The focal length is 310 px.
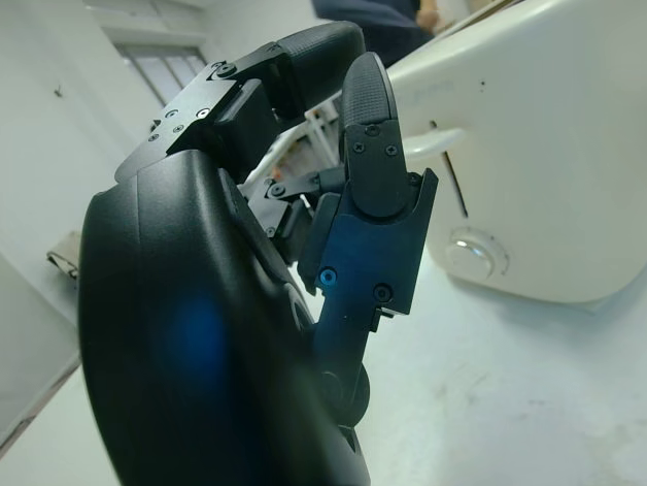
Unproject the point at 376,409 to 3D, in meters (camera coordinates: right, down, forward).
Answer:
(0.034, 0.107, 0.202)

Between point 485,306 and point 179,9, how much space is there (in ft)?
14.221

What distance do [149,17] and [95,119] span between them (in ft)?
4.820

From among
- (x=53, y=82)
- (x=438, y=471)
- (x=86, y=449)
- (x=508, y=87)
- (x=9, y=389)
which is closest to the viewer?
(x=508, y=87)

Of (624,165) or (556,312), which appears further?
(556,312)

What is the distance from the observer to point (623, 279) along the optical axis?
16.8 centimetres

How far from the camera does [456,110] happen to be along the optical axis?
0.148 metres

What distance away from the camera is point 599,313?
17.8 centimetres

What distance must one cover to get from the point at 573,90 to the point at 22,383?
232.3cm

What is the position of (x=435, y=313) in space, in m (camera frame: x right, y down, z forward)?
(0.085, 0.053, 0.238)

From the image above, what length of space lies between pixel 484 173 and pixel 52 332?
2.308 meters

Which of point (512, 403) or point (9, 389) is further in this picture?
point (9, 389)

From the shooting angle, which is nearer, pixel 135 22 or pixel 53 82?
pixel 53 82

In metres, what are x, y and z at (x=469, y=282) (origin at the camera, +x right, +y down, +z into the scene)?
(0.113, 0.030, 0.242)

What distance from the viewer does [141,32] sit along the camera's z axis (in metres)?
2.760

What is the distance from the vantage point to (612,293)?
0.171 m

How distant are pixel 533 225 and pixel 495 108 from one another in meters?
0.065

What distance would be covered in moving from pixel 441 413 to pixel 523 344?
0.064m

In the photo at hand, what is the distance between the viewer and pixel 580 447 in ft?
0.452

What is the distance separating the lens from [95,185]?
2.079 metres

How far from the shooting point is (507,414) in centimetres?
16.3

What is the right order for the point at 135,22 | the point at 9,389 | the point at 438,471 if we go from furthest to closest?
the point at 135,22, the point at 9,389, the point at 438,471

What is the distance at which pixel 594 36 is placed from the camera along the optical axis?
0.376 feet
